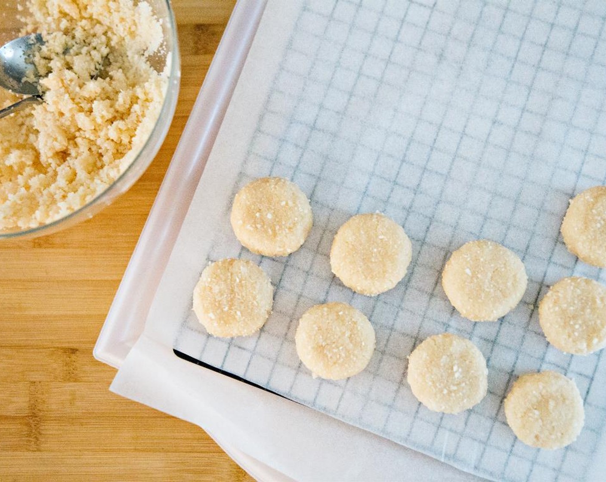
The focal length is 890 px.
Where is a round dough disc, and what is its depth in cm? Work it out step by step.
Pixel: (370, 253)
Edges: (342, 281), (399, 225)
Apparent size = √((399 - 342)² + (281 - 225)²) = 80 px
True size ≈ 4.7 cm
Depth = focal length · true size / apparent size = 890 · 4.7 / 80 = 52.3 cm
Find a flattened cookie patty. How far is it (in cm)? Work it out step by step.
Pixel: (484, 280)
Edges: (442, 273), (525, 288)
Apparent size = √((525 - 442)² + (288 - 273)²) = 84 px
True size ≈ 5.0 cm
Depth = focal length · true size / apparent size = 890 · 5.0 / 84 = 53.0 cm
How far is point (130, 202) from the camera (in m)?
0.553
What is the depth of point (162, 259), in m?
0.548
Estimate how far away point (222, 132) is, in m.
0.544
